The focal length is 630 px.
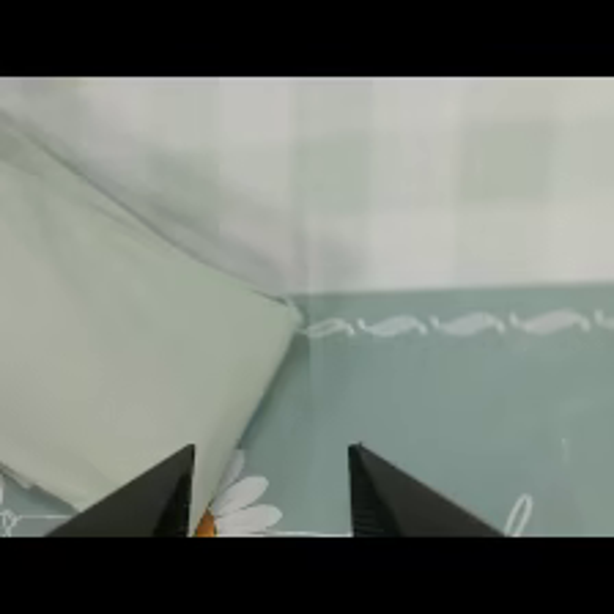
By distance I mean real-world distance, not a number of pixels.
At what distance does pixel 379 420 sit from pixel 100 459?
0.590ft

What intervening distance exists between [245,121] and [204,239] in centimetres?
6.6

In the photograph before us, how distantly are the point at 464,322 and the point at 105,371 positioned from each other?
0.211 meters

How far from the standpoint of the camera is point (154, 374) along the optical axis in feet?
1.220

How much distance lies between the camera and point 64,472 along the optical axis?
40.8 cm

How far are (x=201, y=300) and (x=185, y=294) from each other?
0.034 ft

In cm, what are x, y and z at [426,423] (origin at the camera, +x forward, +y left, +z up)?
(32.8, -8.3, -4.3)

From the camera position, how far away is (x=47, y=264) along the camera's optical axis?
1.242ft

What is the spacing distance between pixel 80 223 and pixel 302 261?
0.441 feet

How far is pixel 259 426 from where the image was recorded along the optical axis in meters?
0.359

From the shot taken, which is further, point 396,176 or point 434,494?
point 396,176

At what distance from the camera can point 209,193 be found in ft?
1.124

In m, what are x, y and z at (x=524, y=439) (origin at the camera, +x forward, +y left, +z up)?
(0.313, -0.128, -0.049)

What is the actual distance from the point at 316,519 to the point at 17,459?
20.1 centimetres

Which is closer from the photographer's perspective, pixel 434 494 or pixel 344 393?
pixel 434 494

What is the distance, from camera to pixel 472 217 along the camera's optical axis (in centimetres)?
30.4

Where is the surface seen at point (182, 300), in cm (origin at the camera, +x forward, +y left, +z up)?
(35.7, 4.8, 2.3)

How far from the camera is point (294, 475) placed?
0.357m

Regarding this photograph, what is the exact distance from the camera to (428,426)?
0.328m

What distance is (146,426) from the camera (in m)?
0.381

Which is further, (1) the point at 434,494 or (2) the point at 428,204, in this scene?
(2) the point at 428,204
